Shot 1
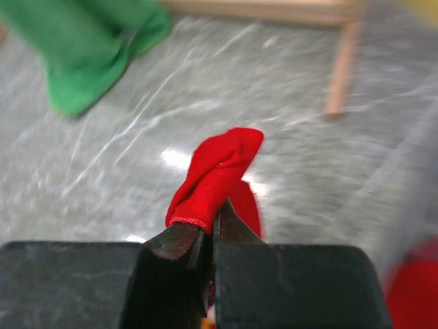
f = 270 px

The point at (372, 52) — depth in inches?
13.0
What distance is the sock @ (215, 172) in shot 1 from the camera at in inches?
4.4
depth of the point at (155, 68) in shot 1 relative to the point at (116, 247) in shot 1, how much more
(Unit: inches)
14.4
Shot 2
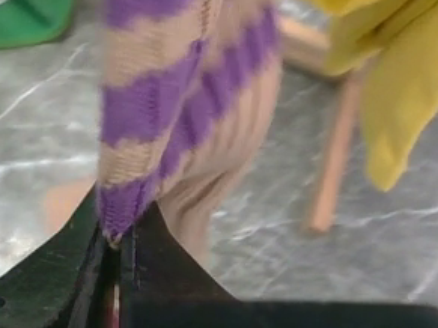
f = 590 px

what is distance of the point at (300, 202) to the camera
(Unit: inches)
17.6
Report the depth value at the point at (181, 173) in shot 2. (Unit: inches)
5.0
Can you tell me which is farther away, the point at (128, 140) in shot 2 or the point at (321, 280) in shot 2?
point at (321, 280) in shot 2
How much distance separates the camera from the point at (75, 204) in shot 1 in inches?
14.4
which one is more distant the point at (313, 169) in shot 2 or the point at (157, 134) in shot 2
point at (313, 169) in shot 2
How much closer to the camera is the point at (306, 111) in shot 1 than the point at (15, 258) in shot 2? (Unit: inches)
2.2
